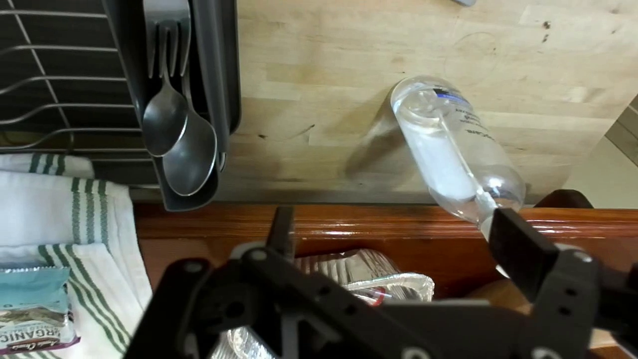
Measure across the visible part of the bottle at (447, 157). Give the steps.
Actual size ~ 8.1 cm
Edge pixels: (422, 176), (487, 128)
Size in pixels = sqrt((487 - 422)**2 + (176 - 128)**2) = 81 px
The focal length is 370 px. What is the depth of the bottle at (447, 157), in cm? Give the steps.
Depth = focal length * actual size / size in pixels = 370 * 8.1 / 81 = 37.0 cm
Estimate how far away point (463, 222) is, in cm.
42.3
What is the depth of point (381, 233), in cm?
40.7
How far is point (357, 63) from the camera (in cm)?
42.9
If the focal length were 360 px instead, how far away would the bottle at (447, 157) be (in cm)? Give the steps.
Depth = focal length * actual size / size in pixels = 360 * 8.1 / 81 = 36.0 cm
